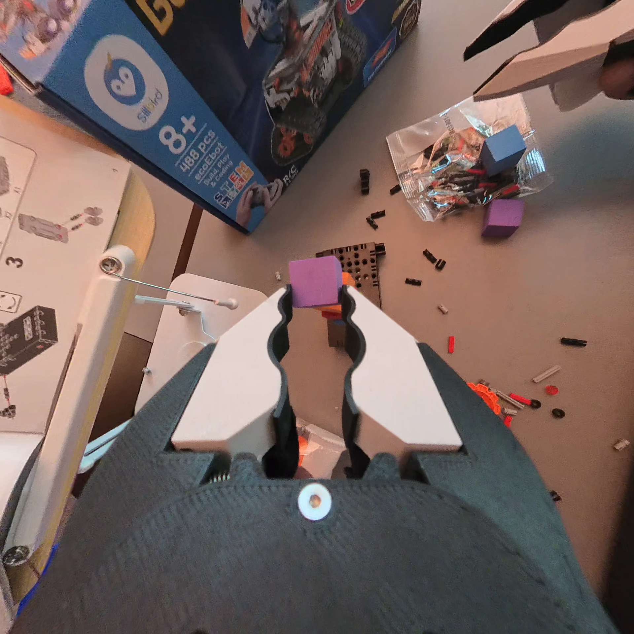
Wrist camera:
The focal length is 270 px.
Operator: The point at (351, 43) is it farther from camera than the point at (304, 304)? Yes or no?
Robot: yes
Operator: Which object, the purple cube at (315, 286) or the point at (625, 206), has more distance to the camera? Use a full sentence.
Robot: Between the point at (625, 206) and the purple cube at (315, 286), the one that lies farther from the camera is the point at (625, 206).
Operator: Of the point at (576, 365) and the point at (56, 2), is the latter farther from the camera? Yes or no?
Robot: no
Operator: From the purple cube at (315, 286), how far is the point at (304, 304), in mm? Use a full sentence.
Robot: In the real scene, the purple cube at (315, 286) and the point at (304, 304) are separated by 11 millimeters, point to point.
Operator: For this photo, is the point at (405, 3) or the point at (571, 435) closer to the camera? Use a full sentence.
Robot: Looking at the point at (405, 3) and the point at (571, 435), the camera sits closer to the point at (571, 435).
Operator: Q: distance between the point at (625, 206) and the point at (405, 3), in mm? Use a full sentence.
Robot: The segment joining the point at (625, 206) and the point at (405, 3) has a length of 290 millimeters.
